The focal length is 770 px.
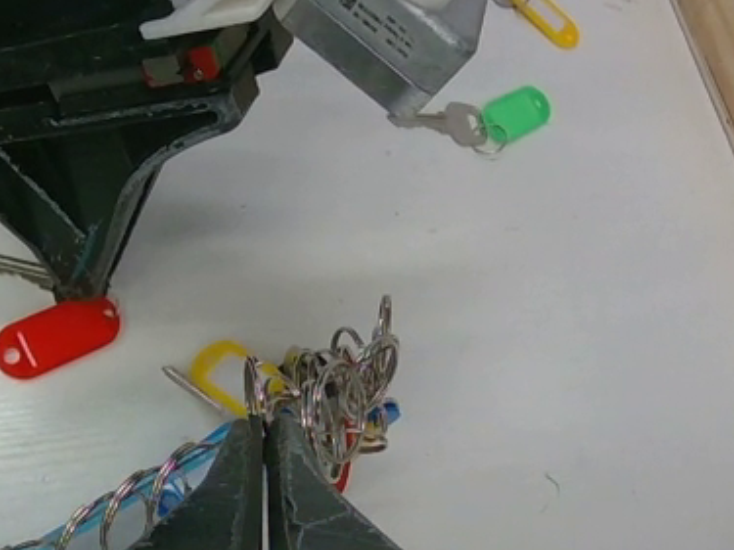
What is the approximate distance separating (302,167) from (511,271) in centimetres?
11.0

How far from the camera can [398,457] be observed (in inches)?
12.18

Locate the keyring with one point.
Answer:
(341, 388)

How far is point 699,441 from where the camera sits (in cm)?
37.2

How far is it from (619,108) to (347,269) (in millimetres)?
204

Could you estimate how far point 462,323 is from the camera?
34.9cm

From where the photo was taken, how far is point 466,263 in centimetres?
36.4

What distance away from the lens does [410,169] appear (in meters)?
0.374

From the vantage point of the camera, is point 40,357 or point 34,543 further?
point 40,357

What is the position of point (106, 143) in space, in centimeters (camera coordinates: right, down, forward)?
(-7.4, -3.7, 21.5)

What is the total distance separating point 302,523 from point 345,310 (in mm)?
239

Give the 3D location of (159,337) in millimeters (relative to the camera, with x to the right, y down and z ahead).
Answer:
(-81, 24, 291)

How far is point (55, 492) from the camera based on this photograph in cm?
25.2

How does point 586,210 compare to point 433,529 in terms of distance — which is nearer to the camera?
point 433,529

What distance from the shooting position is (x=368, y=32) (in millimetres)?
171

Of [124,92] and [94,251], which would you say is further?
[94,251]

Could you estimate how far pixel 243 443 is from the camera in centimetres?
12.4

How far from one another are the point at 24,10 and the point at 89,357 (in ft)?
0.443
